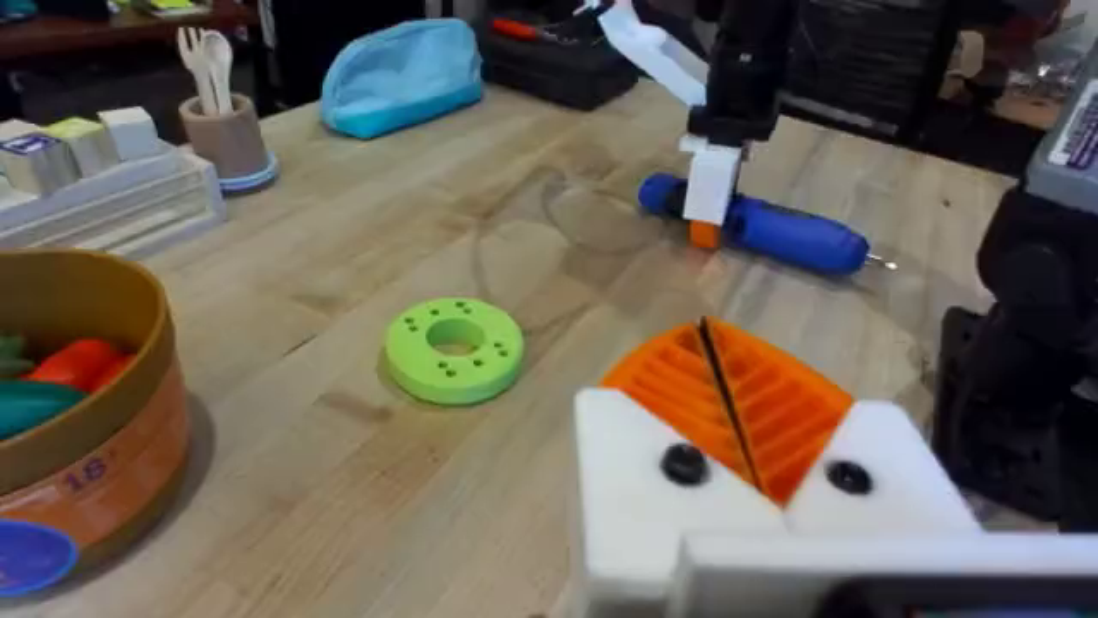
| the lime-green disc at (x=455, y=335) span across | 3 inches |
| lens-to-vegetable at (x=81, y=361) distance | 12 inches |
| camera-to-blue screwdriver at (x=802, y=239) distance | 21 inches |
